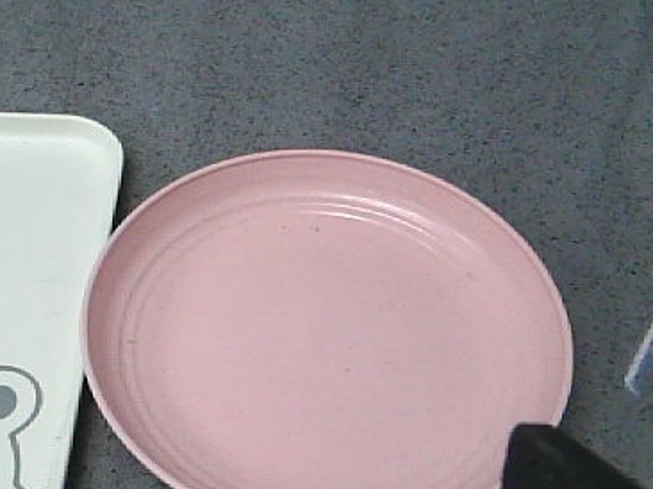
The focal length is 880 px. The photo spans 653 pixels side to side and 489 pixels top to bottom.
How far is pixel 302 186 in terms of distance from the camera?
43.2 centimetres

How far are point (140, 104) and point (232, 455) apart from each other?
235 millimetres

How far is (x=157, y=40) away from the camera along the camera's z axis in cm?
54.3

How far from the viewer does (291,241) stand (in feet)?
1.373

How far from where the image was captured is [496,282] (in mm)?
398

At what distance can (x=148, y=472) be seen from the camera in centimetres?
33.6

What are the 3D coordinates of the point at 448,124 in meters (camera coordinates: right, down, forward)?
(0.067, -0.067, 0.505)

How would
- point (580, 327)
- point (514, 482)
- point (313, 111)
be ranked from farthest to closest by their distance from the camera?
point (313, 111) → point (580, 327) → point (514, 482)

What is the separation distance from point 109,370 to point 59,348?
3.5 centimetres

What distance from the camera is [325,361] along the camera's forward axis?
37.7cm

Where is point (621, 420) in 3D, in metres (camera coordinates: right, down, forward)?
(0.119, 0.072, 0.376)

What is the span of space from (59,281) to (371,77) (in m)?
0.232

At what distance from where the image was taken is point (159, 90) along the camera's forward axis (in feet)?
1.661

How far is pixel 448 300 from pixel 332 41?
0.220m

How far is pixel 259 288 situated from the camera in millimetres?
400

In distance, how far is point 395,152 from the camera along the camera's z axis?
48.3 centimetres

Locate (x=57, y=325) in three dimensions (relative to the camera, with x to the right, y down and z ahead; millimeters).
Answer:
(-116, 35, 374)

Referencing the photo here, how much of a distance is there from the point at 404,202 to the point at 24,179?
0.618 ft

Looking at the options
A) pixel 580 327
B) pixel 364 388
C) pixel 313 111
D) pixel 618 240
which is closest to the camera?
pixel 364 388

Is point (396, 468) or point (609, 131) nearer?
point (396, 468)

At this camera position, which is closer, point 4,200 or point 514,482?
point 514,482

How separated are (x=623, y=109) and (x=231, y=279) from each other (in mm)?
260

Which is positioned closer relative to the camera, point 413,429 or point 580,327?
point 413,429
